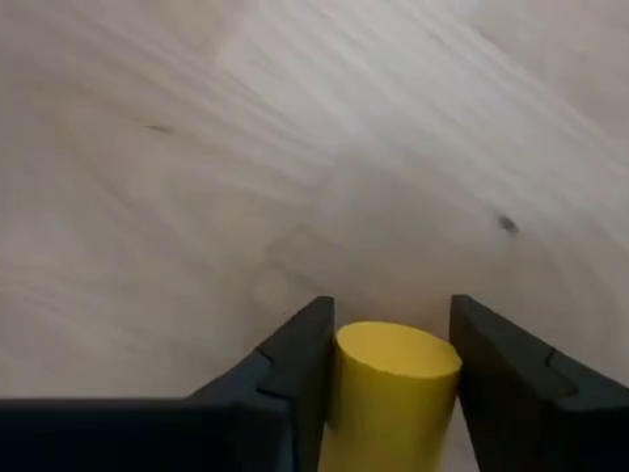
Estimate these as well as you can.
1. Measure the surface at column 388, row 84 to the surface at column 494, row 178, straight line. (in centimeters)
~3.8 cm
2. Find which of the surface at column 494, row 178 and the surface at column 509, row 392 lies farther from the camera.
the surface at column 494, row 178
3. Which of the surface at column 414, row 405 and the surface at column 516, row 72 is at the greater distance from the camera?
the surface at column 516, row 72
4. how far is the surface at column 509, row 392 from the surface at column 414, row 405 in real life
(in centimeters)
~2.0 cm
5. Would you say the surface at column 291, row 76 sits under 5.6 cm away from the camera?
no
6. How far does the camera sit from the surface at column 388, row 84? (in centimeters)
~11.3 cm
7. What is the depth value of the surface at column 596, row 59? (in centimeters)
~10.3 cm
